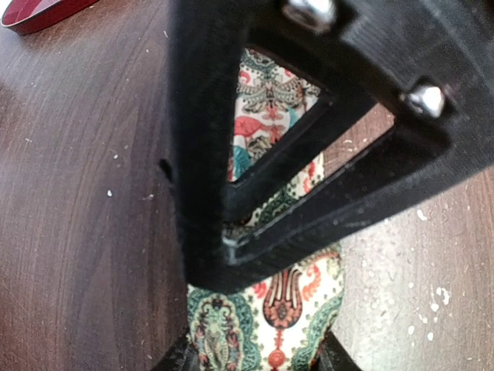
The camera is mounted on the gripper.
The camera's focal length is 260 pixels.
Q: Is the gap between the fingertips and the patterned fabric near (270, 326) smaller than 14 millimeters?
A: No
